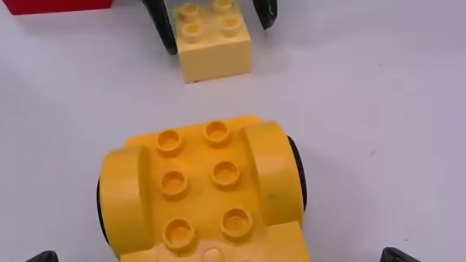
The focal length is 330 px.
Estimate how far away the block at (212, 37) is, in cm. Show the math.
True size ≈ 3.5 cm
Opposite edges: (207, 4), (219, 76)
Size in pixels = √((219 − 207)² + (76 − 4)²) = 73 px
Depth = focal length × true size / size in pixels = 330 × 3.5 / 73 = 15.8 cm
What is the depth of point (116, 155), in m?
0.10
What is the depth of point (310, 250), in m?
0.11
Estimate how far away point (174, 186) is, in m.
0.10
